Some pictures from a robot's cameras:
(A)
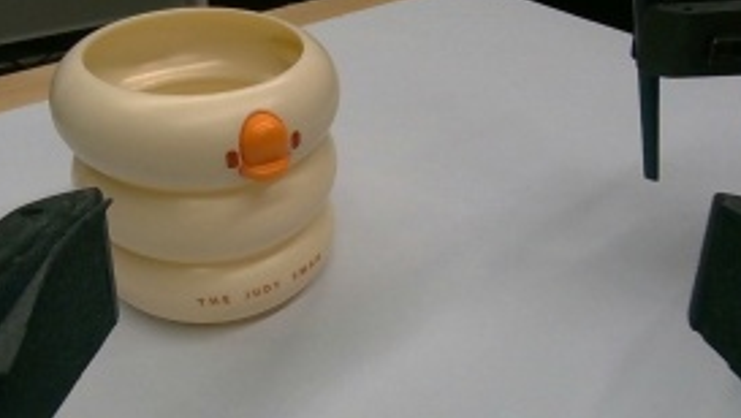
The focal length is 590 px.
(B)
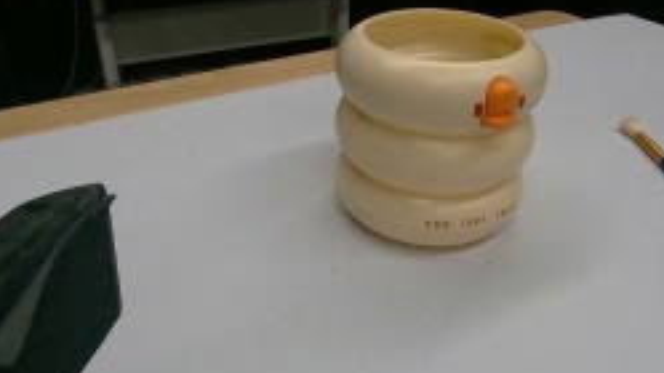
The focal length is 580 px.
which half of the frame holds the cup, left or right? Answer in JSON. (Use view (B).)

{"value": "right"}

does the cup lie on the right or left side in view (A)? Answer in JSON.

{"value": "left"}

